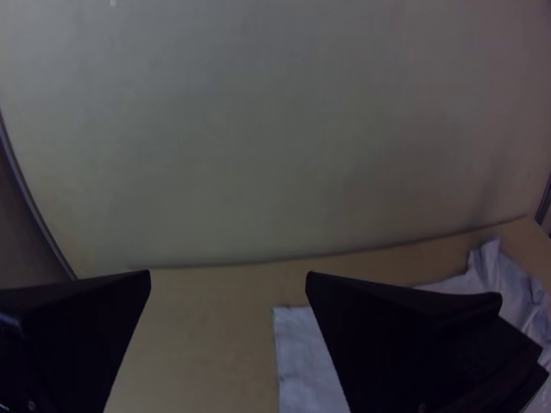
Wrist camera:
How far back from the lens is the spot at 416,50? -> 343 millimeters
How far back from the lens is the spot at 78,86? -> 293 millimeters
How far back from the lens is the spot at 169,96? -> 335 millimeters
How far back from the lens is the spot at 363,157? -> 430 millimeters
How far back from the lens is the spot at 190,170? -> 398 millimeters
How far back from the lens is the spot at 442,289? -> 433 millimeters
